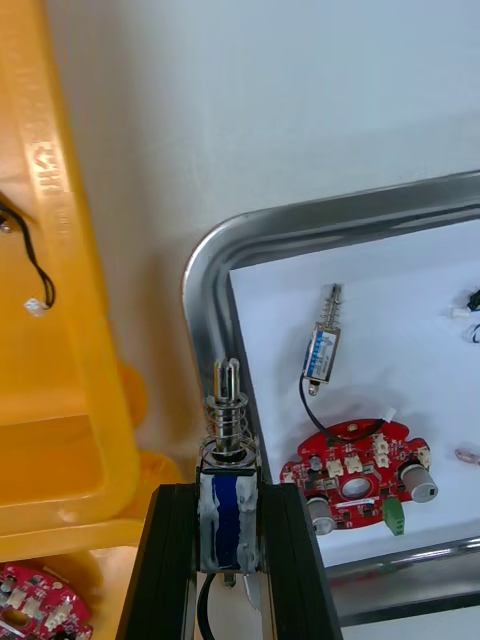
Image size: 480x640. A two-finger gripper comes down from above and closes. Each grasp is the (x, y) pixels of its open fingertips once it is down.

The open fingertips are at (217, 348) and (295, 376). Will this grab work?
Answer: No

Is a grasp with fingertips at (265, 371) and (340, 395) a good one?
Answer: Yes

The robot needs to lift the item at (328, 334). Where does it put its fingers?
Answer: [[286, 333], [348, 346]]

